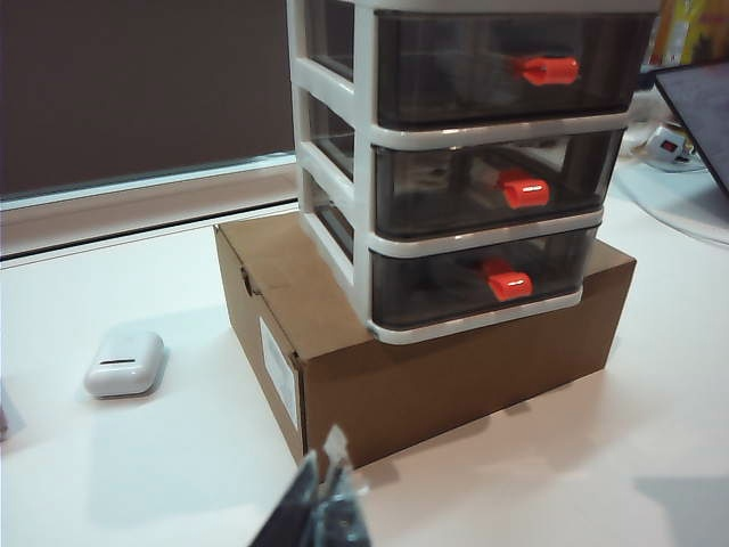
Operator: Along the viewing direction, how far away is the spot at pixel <452, 481>? Use a full sentence.
Robot: The spot at pixel <452, 481> lies at roughly 293 millimeters from the camera.
Operator: For this image, is the spot at pixel <145, 340> less than 200 millimeters away from the camera?
Robot: no
Operator: Looking at this photo, what's the depth of the spot at pixel <248, 390>? Use a full sentence.
Robot: The spot at pixel <248, 390> lies at roughly 353 millimeters from the camera.
Operator: camera to the spot at pixel <444, 310> distance pls
Use a full sentence.
Robot: The spot at pixel <444, 310> lies at roughly 266 millimeters from the camera.
Operator: Please report the distance between the lens and the spot at pixel <198, 399>. Use a full sentence.
Robot: The range from the camera to the spot at pixel <198, 399> is 345 millimeters.
